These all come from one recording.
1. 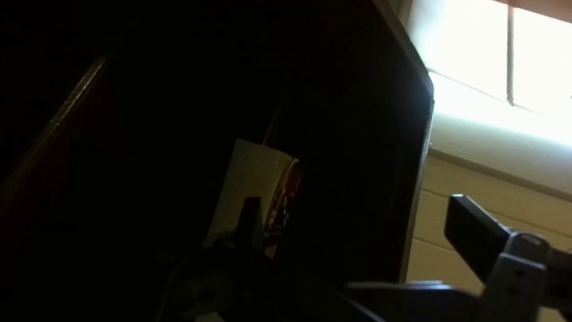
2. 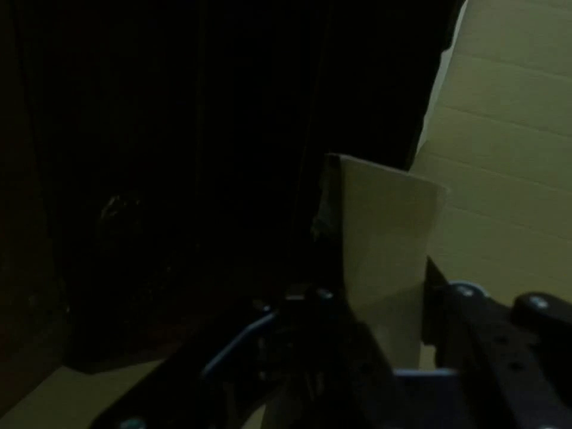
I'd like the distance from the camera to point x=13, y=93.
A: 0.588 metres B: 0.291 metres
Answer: B: 0.291 metres
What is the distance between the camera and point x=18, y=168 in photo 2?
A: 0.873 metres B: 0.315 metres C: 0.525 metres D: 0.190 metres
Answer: B: 0.315 metres
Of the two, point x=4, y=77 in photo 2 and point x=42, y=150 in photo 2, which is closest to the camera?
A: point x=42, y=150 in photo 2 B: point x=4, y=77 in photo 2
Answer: B: point x=4, y=77 in photo 2
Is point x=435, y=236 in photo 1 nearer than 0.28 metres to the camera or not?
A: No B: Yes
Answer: A: No
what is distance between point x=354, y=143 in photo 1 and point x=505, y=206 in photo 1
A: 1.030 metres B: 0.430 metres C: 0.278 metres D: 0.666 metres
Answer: B: 0.430 metres
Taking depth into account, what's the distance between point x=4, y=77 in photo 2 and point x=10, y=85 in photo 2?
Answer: 0.006 metres
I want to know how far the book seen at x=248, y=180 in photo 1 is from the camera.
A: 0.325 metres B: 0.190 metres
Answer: B: 0.190 metres
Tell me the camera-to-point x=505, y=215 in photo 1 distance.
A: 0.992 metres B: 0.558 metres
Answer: B: 0.558 metres
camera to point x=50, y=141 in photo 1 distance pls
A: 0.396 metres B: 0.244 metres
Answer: B: 0.244 metres
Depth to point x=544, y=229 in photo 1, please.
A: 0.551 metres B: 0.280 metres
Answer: A: 0.551 metres
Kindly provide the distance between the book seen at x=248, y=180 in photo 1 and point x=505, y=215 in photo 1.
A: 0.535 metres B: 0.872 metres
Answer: A: 0.535 metres
